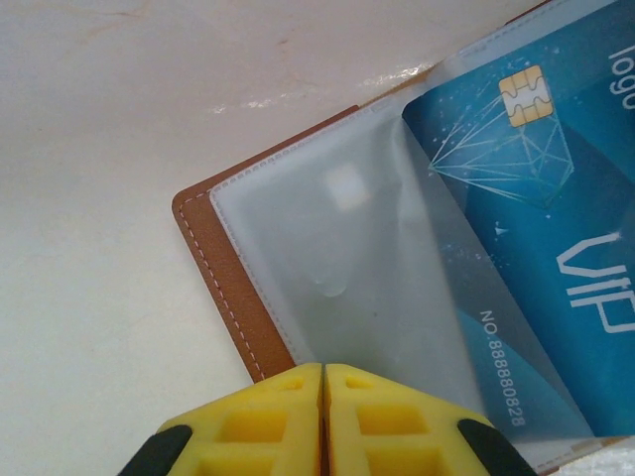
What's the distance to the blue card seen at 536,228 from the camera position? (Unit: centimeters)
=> 8.5 centimetres
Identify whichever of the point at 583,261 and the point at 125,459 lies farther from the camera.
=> the point at 125,459
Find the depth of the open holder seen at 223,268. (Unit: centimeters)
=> 10.2 centimetres
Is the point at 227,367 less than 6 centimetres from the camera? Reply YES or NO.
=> NO
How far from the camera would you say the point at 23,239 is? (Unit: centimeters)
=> 11.6 centimetres
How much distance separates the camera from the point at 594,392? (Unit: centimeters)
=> 8.0 centimetres
